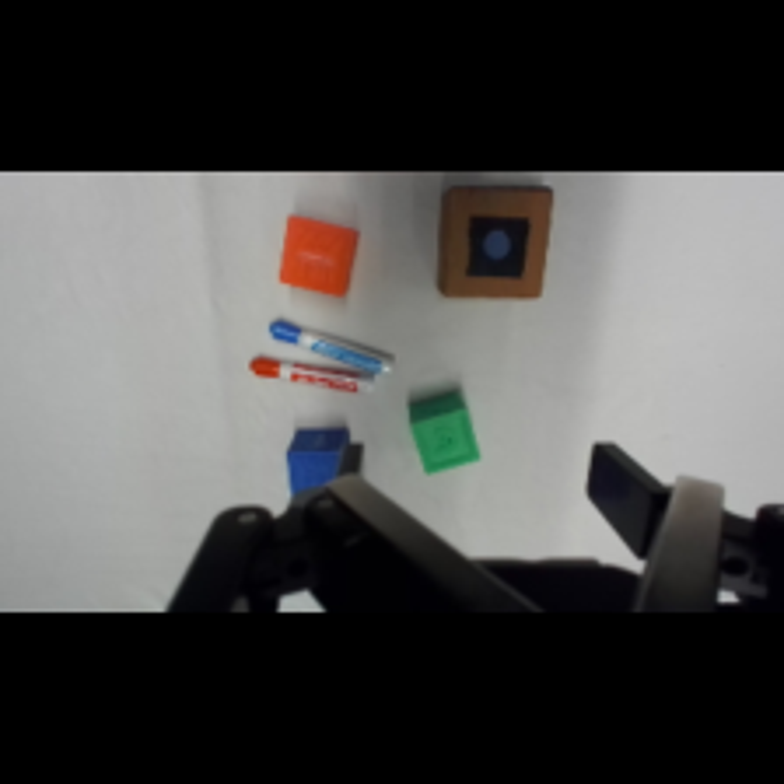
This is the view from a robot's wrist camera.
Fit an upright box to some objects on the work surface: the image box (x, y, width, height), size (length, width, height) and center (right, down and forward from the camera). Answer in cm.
- green cube: [410, 392, 70, 84], [6.7, 5.6, 4.7], [5.1, 3.8, 43.3] cm

